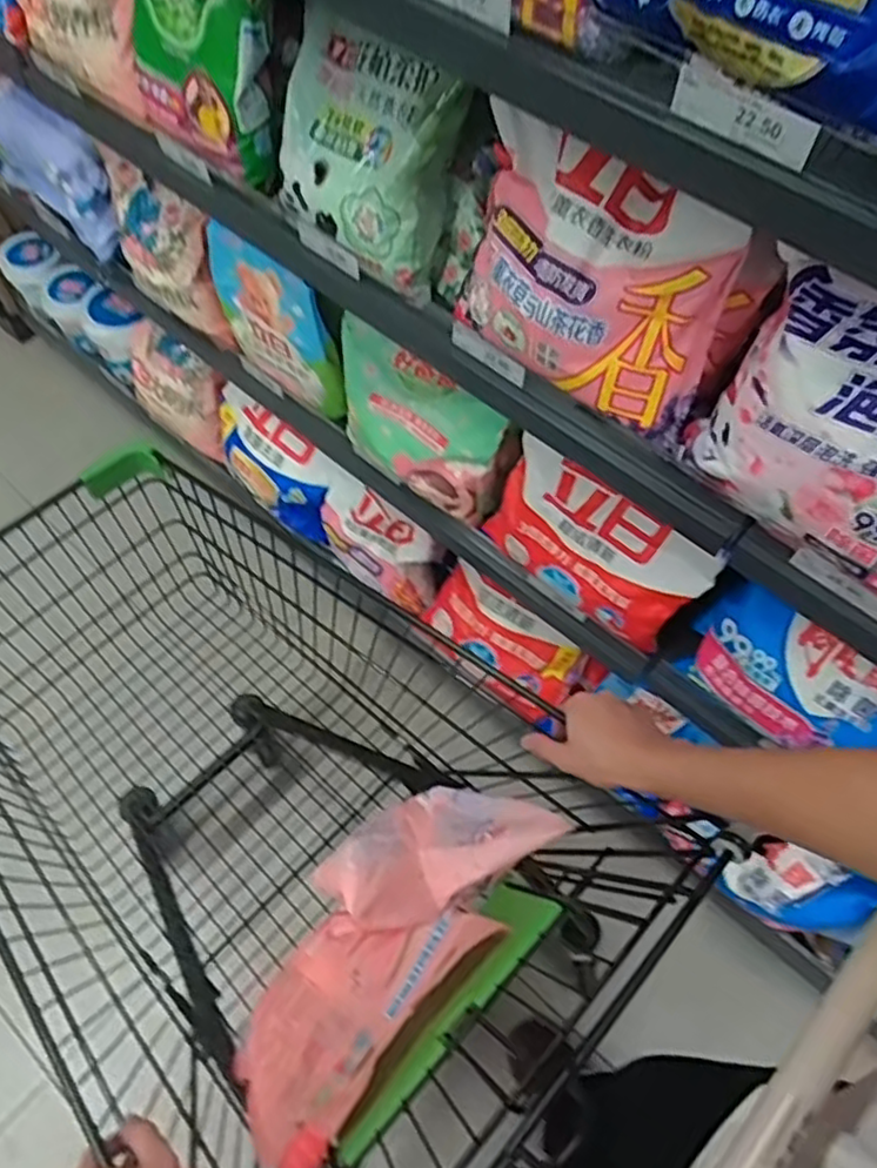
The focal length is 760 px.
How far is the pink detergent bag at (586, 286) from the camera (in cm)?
68.7
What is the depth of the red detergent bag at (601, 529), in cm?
98.1
